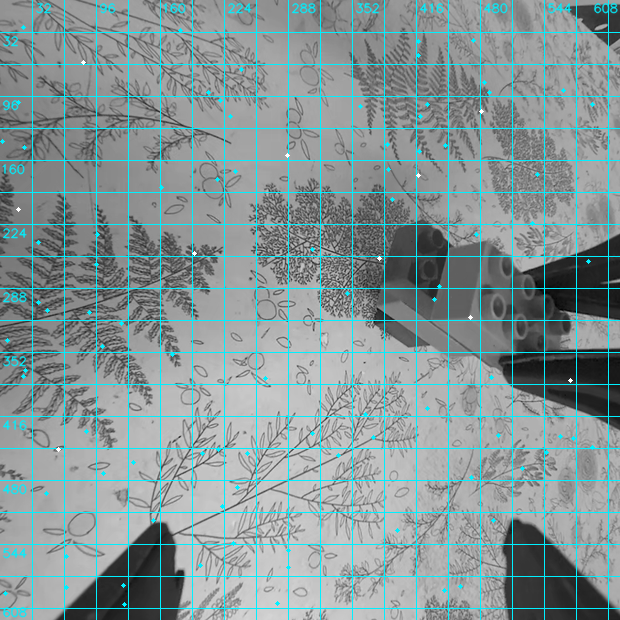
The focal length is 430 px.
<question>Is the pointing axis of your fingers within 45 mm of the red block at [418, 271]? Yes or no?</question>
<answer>yes</answer>
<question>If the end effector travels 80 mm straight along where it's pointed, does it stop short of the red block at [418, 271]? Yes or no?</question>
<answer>yes</answer>
